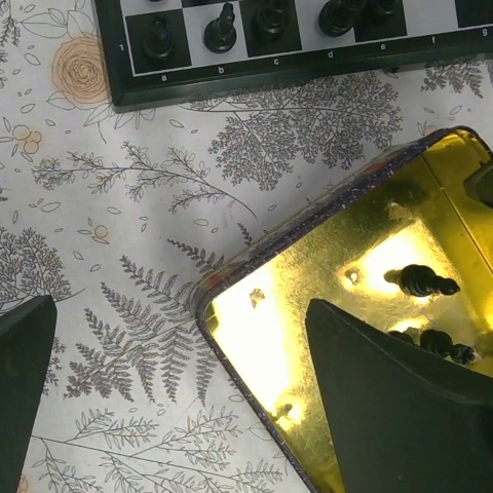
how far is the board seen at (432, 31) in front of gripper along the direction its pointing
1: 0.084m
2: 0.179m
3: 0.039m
2: 0.179m
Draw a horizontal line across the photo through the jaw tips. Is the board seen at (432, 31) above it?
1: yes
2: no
1: yes
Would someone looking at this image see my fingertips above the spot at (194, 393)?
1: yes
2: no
1: yes
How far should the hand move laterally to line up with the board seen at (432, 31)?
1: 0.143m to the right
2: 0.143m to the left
1: 0.143m to the right
